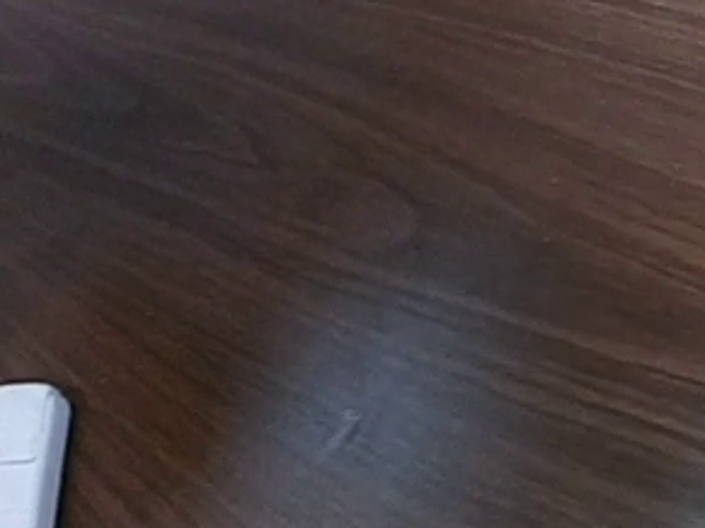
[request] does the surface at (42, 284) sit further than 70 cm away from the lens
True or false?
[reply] false
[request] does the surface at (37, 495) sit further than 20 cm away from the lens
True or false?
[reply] true
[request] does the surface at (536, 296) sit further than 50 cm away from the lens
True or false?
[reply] false
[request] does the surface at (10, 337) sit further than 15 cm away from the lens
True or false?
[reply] true
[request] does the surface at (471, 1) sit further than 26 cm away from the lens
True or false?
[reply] true
